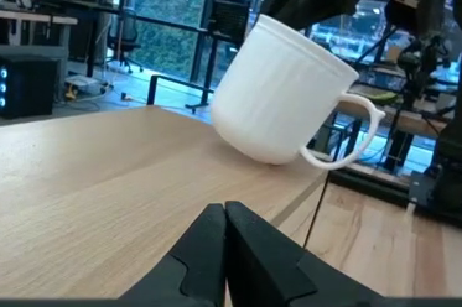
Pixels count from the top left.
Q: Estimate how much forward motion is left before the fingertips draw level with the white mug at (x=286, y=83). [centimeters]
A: 17.0 centimeters.
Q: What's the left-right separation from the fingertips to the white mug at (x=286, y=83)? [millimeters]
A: 57 millimeters to the right.
